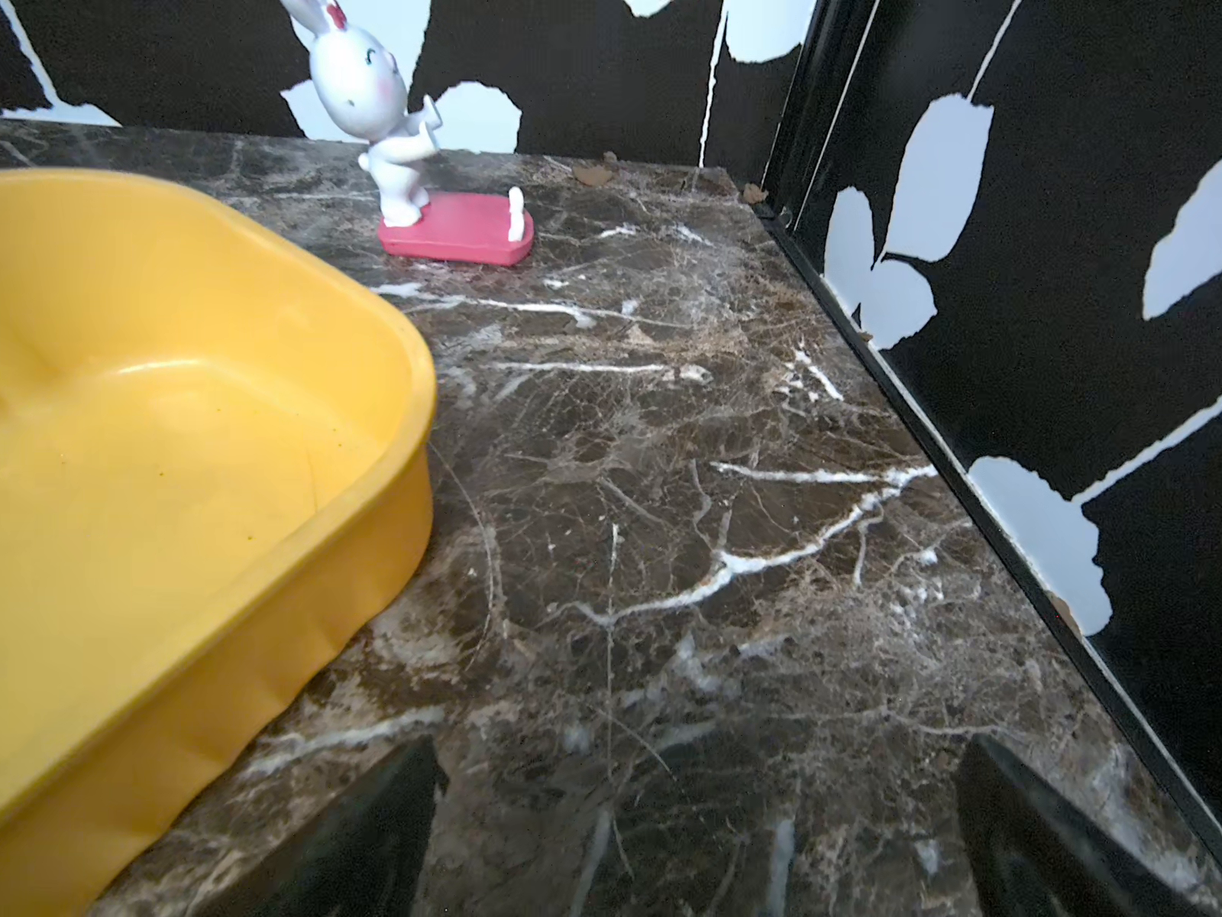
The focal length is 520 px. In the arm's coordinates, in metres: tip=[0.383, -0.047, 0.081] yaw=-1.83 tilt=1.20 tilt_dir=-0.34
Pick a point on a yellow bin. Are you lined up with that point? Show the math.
Yellow bin: at (198, 393)
Where the gripper would land if lowered straight down: (641, 827)
Gap right in the picture ~ -0.178 m
Gap up in the picture ~ 0.121 m
Picture right, in the arm's axes = (cos(yaw), sin(yaw)) = (cos(-1.83), sin(-1.83)) = (-0.256, -0.967)
Picture up, in the arm's axes = (-sin(yaw), cos(yaw)) = (0.967, -0.256)
Move = gap right * picture right + gap up * picture up = -0.178 * (-0.256, -0.967) + 0.121 * (0.967, -0.256) = (0.163, 0.141) m
Target = tip + move = (0.383, -0.047) + (0.163, 0.141) = (0.546, 0.094) m
Distance to move = sqrt(0.163**2 + 0.141**2) = 0.216 m
Lined up (within 0.02 m)? 0.216 >= 0.02, so no
